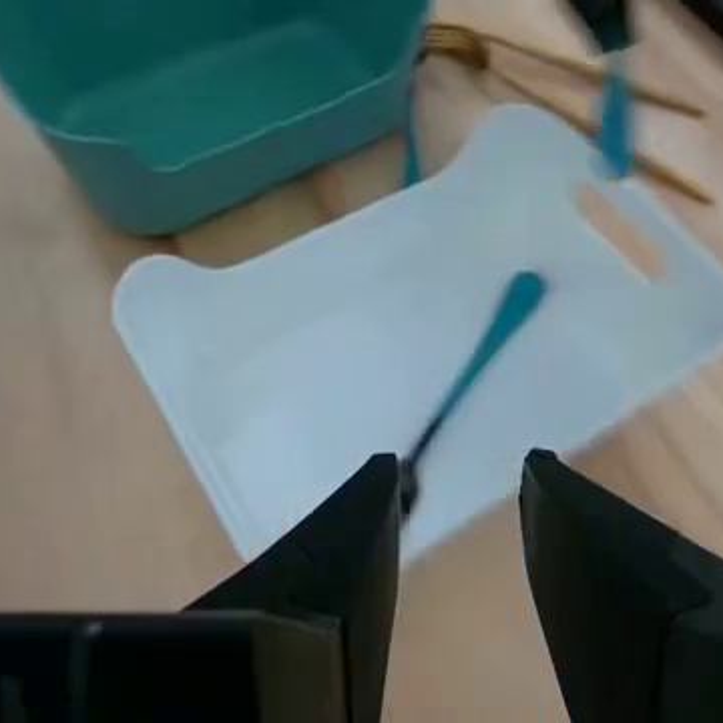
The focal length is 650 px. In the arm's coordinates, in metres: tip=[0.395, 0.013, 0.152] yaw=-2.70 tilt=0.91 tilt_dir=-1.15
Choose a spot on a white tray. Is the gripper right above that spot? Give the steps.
White tray: at (300, 350)
Where the gripper would land: (422, 635)
Error right in the image ≈ -0.056 m
Error up in the image ≈ 0.124 m
Image right, in the arm's axes = (cos(yaw), sin(yaw)) = (cos(-2.70), sin(-2.70)) = (-0.904, -0.427)
Image up, in the arm's axes = (-sin(yaw), cos(yaw)) = (0.427, -0.904)
Move = error right × image right + error up × image up = -0.056 × (-0.904, -0.427) + 0.124 × (0.427, -0.904) = (0.104, -0.088) m
Target = tip + move = (0.395, 0.013) + (0.104, -0.088) = (0.499, -0.075) m
Length of the move = √(0.104² + (-0.088)²) = 0.136 m
Lined up (within 0.02 m)? 0.136 ≥ 0.02, so no
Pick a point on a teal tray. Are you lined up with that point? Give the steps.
Teal tray: at (189, 99)
Where the gripper would land: (422, 635)
Error right in the image ≈ -0.136 m
Error up in the image ≈ 0.292 m
Image right, in the arm's axes = (cos(yaw), sin(yaw)) = (cos(-2.70), sin(-2.70)) = (-0.904, -0.427)
Image up, in the arm's axes = (-sin(yaw), cos(yaw)) = (0.427, -0.904)
Move = error right × image right + error up × image up = -0.136 × (-0.904, -0.427) + 0.292 × (0.427, -0.904) = (0.248, -0.206) m
Target = tip + move = (0.395, 0.013) + (0.248, -0.206) = (0.643, -0.193) m
Length of the move = √(0.248² + (-0.206)²) = 0.322 m
Lined up (within 0.02 m)? 0.322 ≥ 0.02, so no
